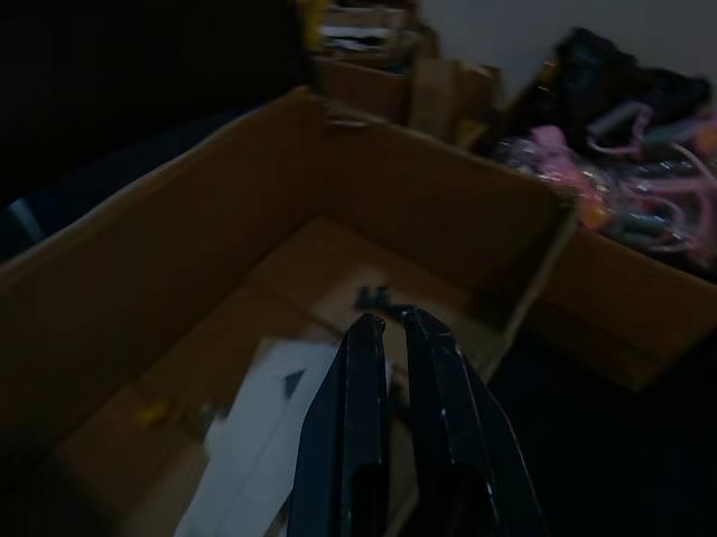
### What's the distance from my viewpoint to pixel (422,142)? Measure in cm. Use a full sentence.
Pixel (422,142) has a depth from the camera of 44.5 cm.

### Please report how much more distance separates the camera from pixel (315,246) than from pixel (239,422). Measure in cm. Use a full sentence.
Relative to pixel (239,422), pixel (315,246) is further back by 15.1 cm.

### Do you think pixel (676,229) or pixel (333,313) is closer to the camera? Use a full sentence.
Pixel (676,229) and pixel (333,313) differ in depth, and the closer of them is pixel (333,313).

